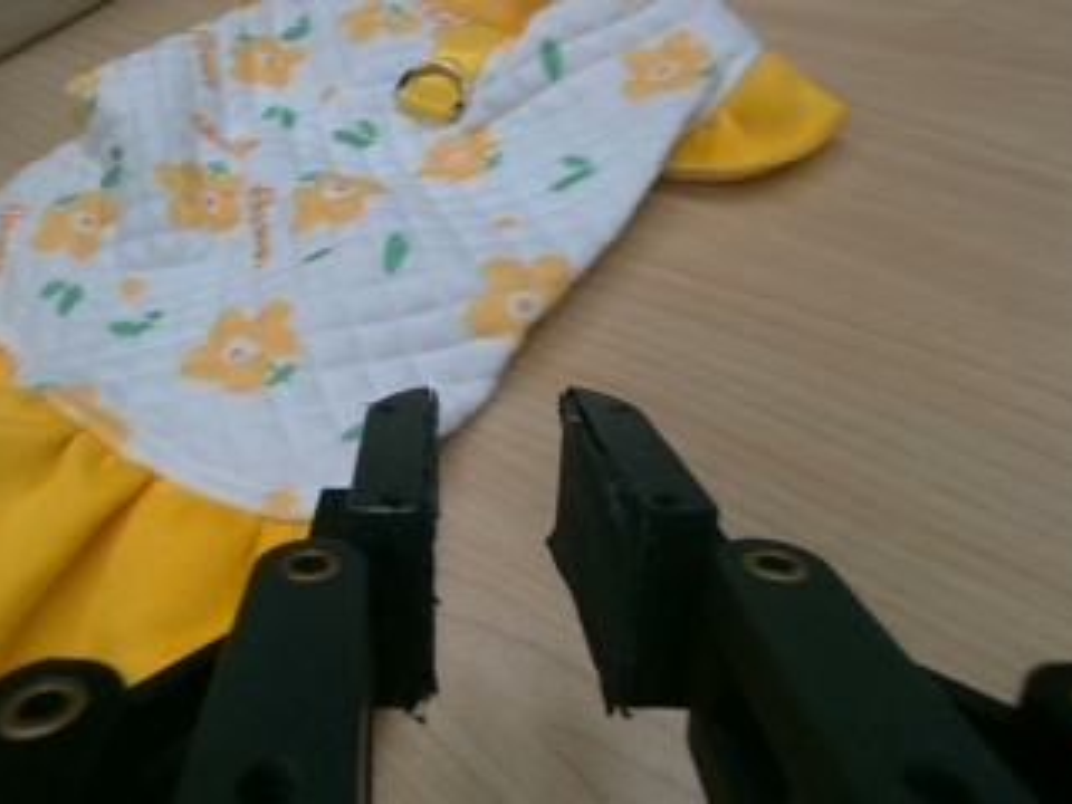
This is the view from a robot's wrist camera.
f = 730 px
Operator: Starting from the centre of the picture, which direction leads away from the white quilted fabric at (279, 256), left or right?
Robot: right
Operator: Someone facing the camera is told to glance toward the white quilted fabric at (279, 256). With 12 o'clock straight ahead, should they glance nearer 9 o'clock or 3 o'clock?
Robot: 3 o'clock
